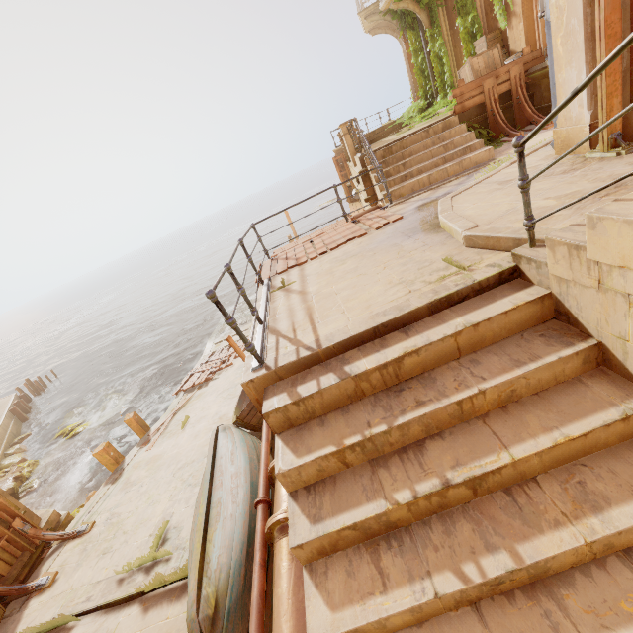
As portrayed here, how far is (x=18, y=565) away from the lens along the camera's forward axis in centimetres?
745

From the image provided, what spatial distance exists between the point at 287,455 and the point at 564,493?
2.10m

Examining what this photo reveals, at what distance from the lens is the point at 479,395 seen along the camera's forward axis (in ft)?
8.60

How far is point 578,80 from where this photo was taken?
4.34 m

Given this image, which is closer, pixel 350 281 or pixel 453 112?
pixel 350 281

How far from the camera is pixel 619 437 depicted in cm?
231

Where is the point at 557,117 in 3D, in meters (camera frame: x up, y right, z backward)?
(3.31, 4.00, -5.26)

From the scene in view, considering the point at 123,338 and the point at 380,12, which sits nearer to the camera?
the point at 380,12

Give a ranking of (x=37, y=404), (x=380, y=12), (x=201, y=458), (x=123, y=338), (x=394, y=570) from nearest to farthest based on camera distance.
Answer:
(x=394, y=570) < (x=201, y=458) < (x=380, y=12) < (x=37, y=404) < (x=123, y=338)

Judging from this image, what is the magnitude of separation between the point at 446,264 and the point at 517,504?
252cm

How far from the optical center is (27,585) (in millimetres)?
6750

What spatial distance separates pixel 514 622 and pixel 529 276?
266 cm

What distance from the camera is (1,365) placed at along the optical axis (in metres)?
63.0

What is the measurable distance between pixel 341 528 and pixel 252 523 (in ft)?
10.2

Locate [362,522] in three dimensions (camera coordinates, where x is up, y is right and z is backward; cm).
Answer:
(-155, 35, -238)

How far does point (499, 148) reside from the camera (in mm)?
8125

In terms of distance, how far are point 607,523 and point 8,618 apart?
1025cm

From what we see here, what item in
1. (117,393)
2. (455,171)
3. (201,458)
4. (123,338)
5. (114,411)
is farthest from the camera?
(123,338)

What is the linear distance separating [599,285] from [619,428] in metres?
1.04

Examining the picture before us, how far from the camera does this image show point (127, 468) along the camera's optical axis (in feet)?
33.8

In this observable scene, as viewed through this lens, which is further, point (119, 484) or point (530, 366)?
point (119, 484)

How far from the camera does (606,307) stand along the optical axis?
2348 millimetres

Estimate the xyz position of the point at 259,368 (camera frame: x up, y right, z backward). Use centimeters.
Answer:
(-57, -63, -350)
